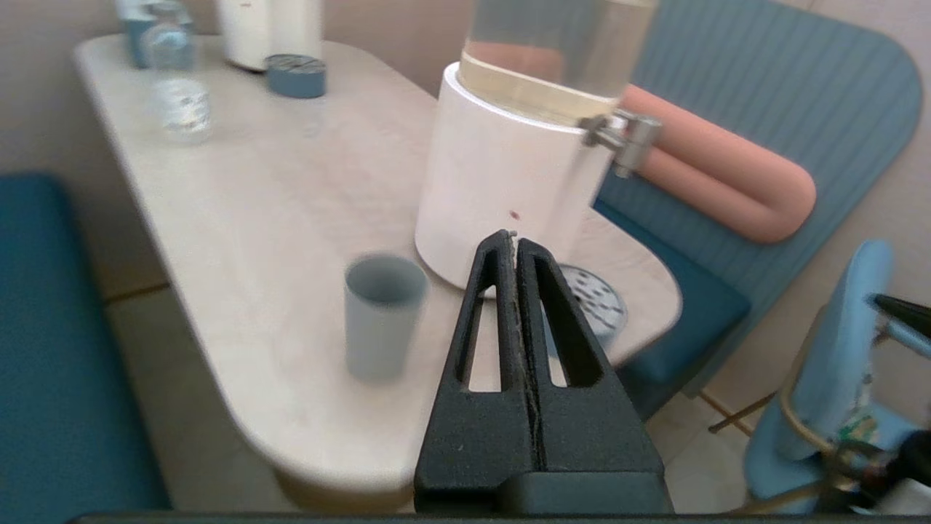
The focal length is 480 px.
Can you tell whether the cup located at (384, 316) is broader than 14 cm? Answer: No.
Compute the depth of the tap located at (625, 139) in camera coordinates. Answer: About 478 mm.
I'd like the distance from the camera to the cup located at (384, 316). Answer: About 413 mm.
